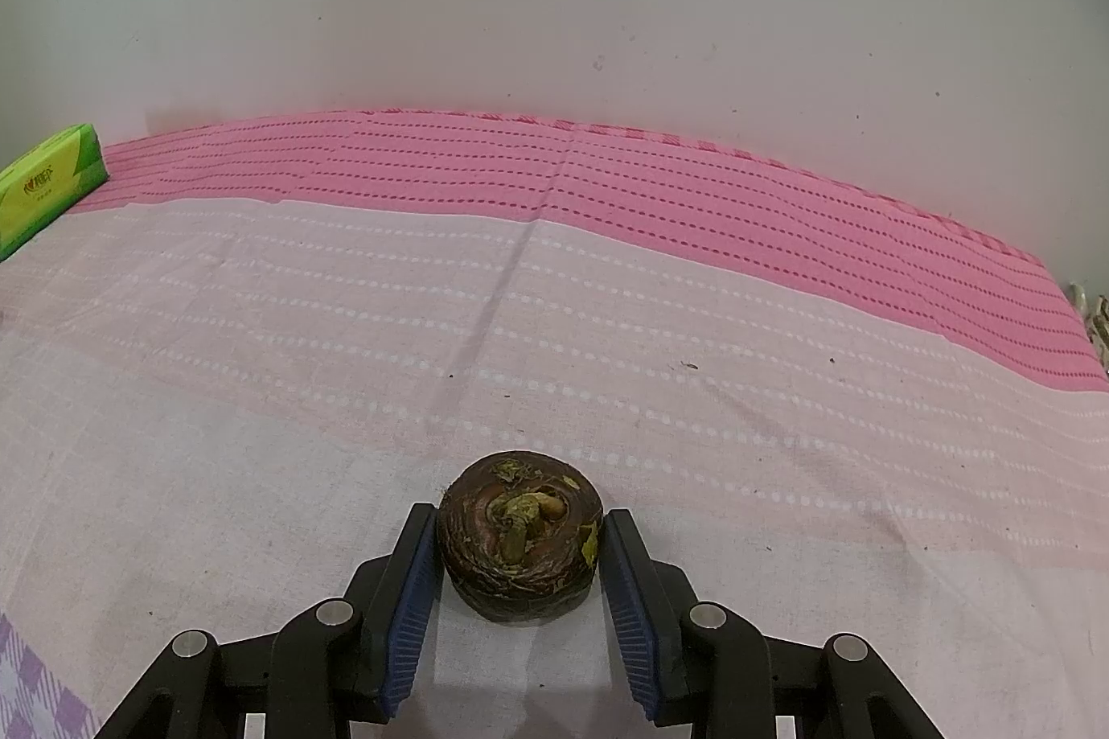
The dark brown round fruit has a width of 4 cm.
